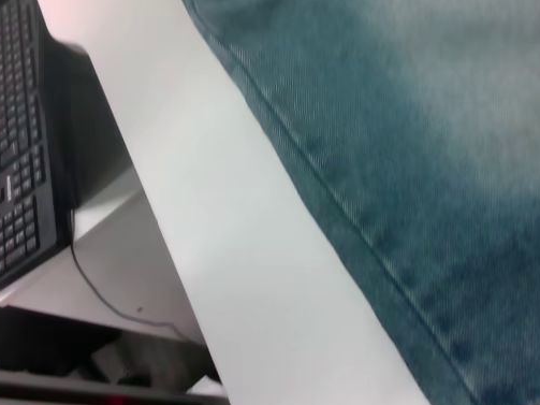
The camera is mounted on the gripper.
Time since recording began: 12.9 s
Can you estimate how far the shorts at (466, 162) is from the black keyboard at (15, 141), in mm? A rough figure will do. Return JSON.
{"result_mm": 720}

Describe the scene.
A piece of faded blue denim with a stitched seam lies on a white surface. To the left, a black keyboard and a thin cable are partly in view. The lower left corner is darker and cluttered.

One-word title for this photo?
Denim

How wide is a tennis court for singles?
About 8.2 metres

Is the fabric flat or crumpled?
Flat

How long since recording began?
It has been 12.9 s since recording began.

